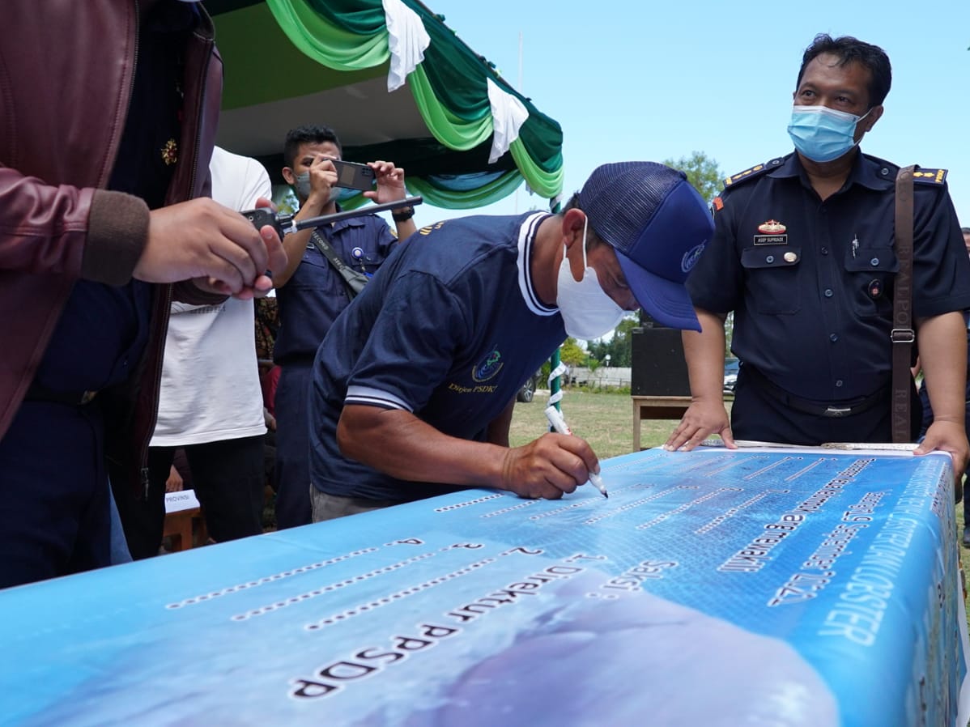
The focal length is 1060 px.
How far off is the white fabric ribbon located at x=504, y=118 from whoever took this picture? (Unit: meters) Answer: Approximately 4.538 meters.
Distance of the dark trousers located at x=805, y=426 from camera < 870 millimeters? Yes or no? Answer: No.
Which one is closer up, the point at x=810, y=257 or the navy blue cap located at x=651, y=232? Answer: The navy blue cap located at x=651, y=232.
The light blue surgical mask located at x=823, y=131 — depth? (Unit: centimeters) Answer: Approximately 197.1 centimeters.
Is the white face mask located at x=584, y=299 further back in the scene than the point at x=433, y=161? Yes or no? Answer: No.
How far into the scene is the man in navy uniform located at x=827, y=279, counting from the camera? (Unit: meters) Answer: Approximately 1.940 meters.
